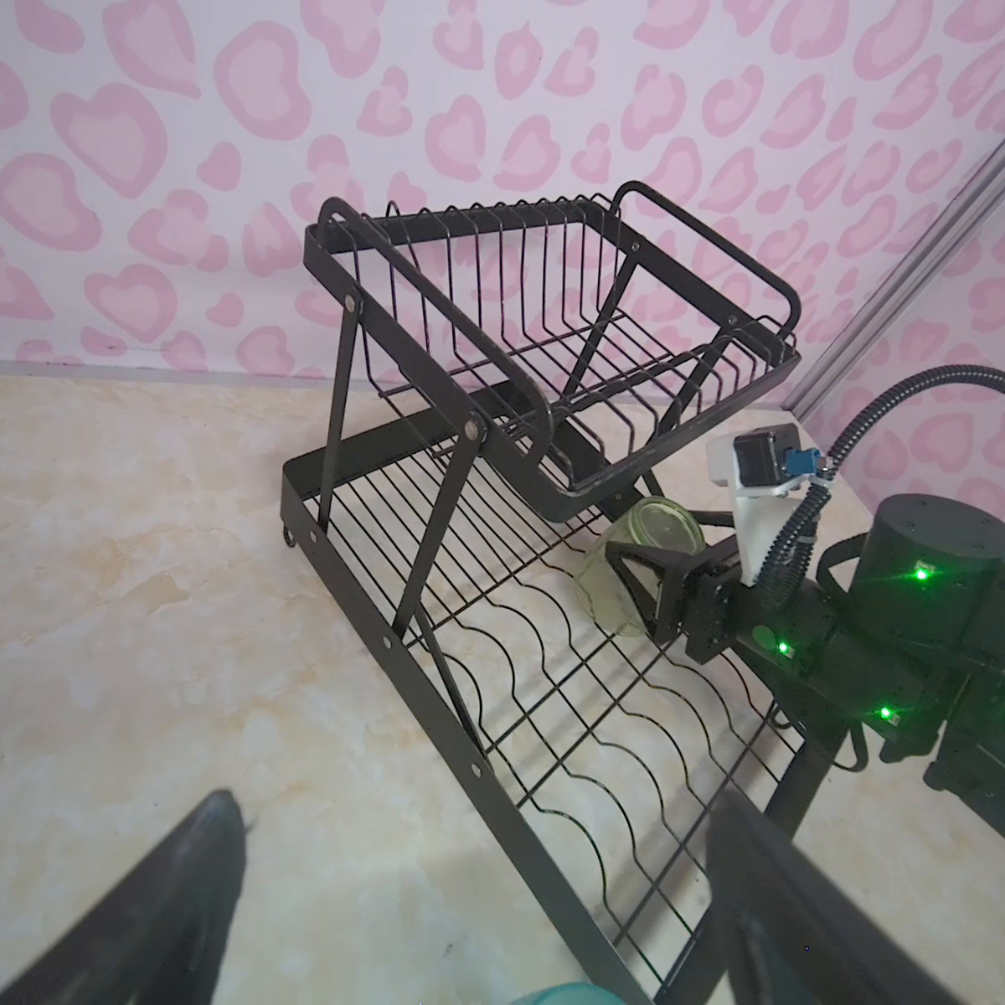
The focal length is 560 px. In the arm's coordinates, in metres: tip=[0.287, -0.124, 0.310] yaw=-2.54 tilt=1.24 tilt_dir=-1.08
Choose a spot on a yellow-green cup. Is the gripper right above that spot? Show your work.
Yellow-green cup: at (651, 528)
Where the gripper would land: (312, 987)
Error right in the image: about 0.207 m
Error up in the image: about 0.262 m
Image right, in the arm's axes = (cos(yaw), sin(yaw)) = (cos(-2.54), sin(-2.54)) = (-0.824, -0.566)
Image up, in the arm's axes = (-sin(yaw), cos(yaw)) = (0.566, -0.824)
Move = error right * image right + error up * image up = 0.207 * (-0.824, -0.566) + 0.262 * (0.566, -0.824) = (-0.022, -0.333) m
Goal = tip + move = (0.287, -0.124) + (-0.022, -0.333) = (0.265, -0.457) m
Length of the move = sqrt((-0.022)^2 + (-0.333)^2) = 0.334 m
Lined up (within 0.02 m)? 0.334 >= 0.02, so no
